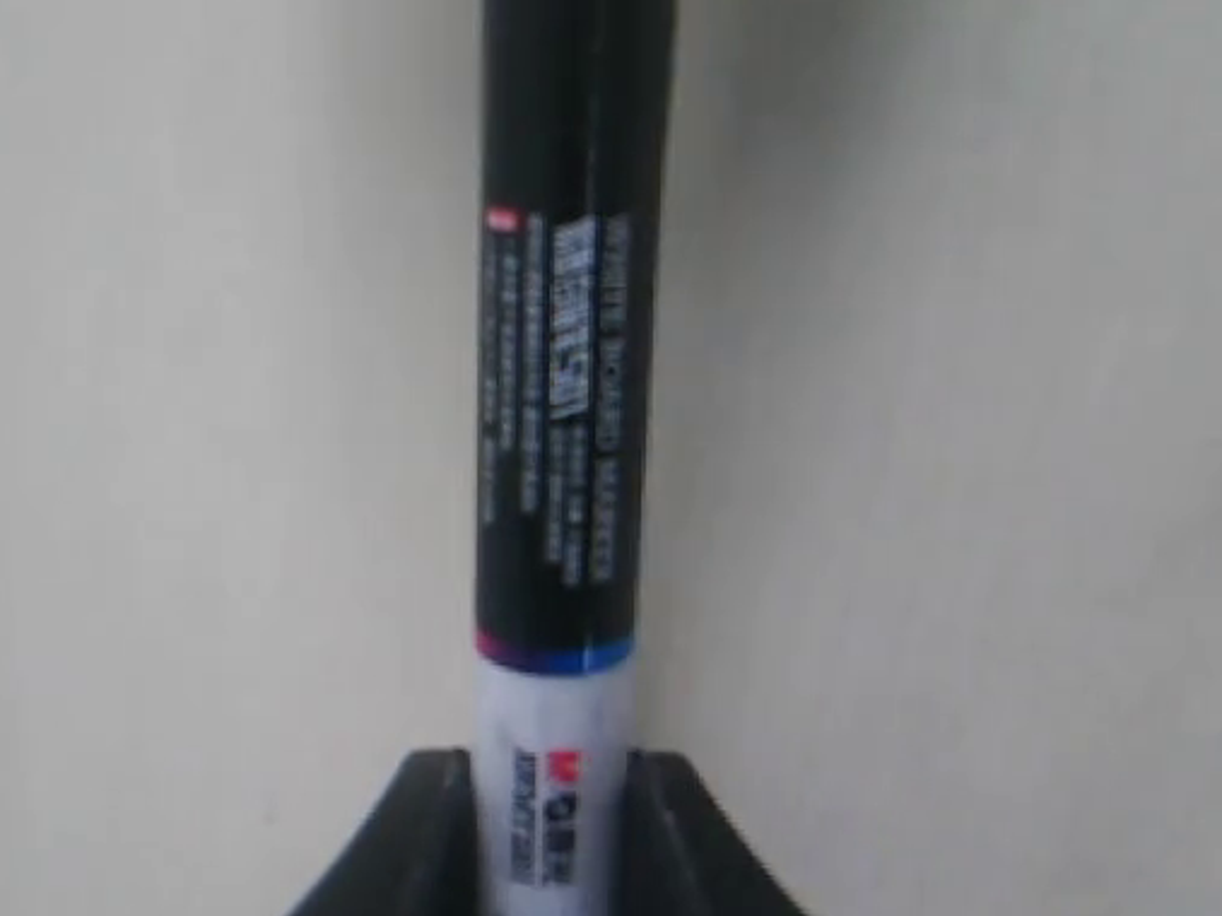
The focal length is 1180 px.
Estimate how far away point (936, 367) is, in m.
0.112
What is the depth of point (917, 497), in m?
0.116
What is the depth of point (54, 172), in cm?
17.6
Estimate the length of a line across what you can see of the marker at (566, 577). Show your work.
Actual size ≈ 1.3 cm
Edge pixels: (479, 576), (635, 579)
Size in pixels = √((635 − 479)² + (579 − 576)²) = 156 px
